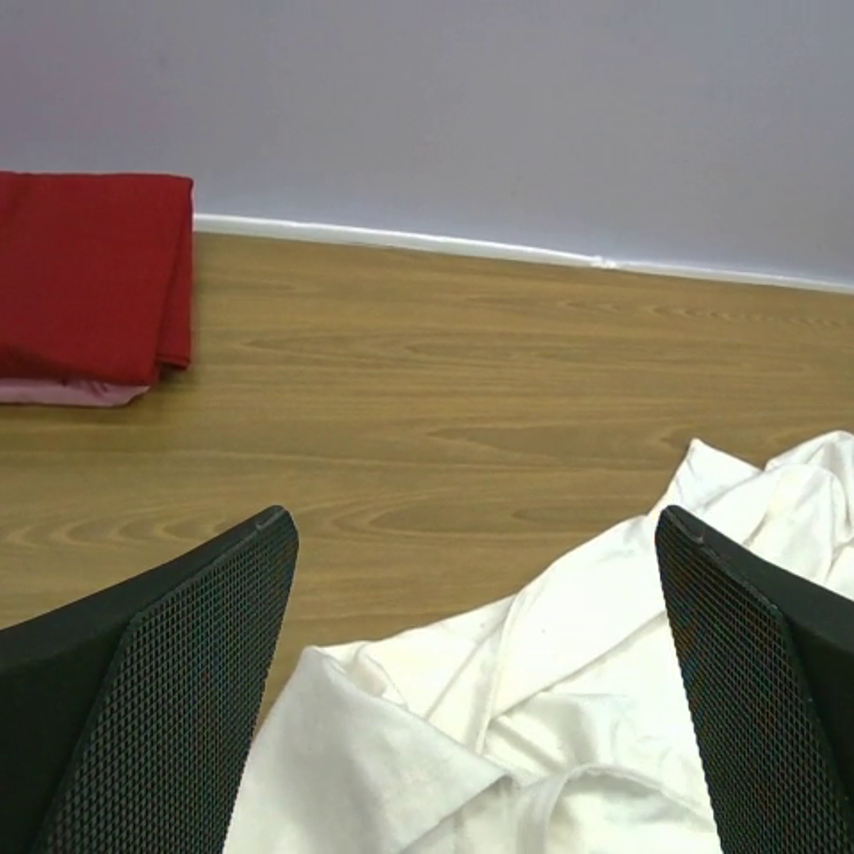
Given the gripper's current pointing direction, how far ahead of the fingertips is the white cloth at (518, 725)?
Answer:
3.6 cm
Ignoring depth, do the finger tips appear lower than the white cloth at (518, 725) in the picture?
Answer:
no
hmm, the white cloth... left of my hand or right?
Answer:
right
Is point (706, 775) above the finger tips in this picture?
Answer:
no
